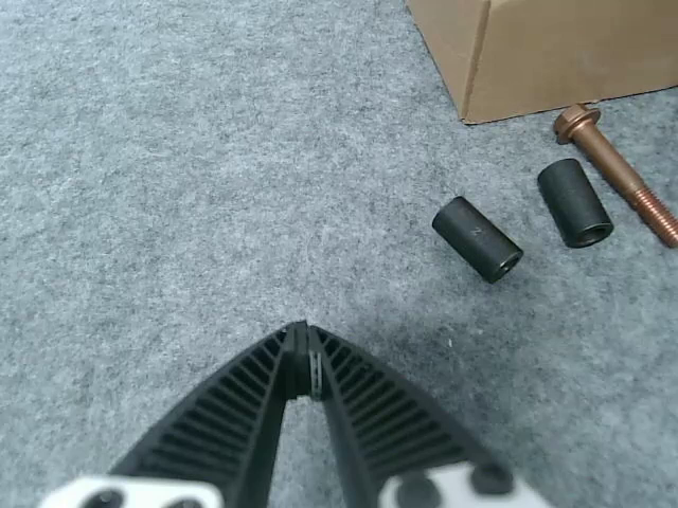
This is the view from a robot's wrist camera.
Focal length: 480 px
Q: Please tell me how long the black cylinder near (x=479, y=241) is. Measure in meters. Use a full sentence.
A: The length of the black cylinder near (x=479, y=241) is about 0.035 meters.
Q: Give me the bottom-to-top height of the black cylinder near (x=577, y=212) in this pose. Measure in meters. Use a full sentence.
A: The black cylinder near (x=577, y=212) stands 0.016 meters high.
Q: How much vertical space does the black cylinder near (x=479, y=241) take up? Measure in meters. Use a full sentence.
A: The black cylinder near (x=479, y=241) rises 0.017 meters from the table.
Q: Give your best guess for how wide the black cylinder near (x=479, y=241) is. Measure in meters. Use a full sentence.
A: A grasp on the black cylinder near (x=479, y=241) requires a jaw opening of about 0.017 meters.
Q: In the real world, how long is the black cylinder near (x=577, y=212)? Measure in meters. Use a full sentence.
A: At its longest, the black cylinder near (x=577, y=212) measures roughly 0.037 meters.
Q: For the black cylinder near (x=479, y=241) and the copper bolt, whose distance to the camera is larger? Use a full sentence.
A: Of the pair the black cylinder near (x=479, y=241) and the copper bolt, the one farther out is the copper bolt.
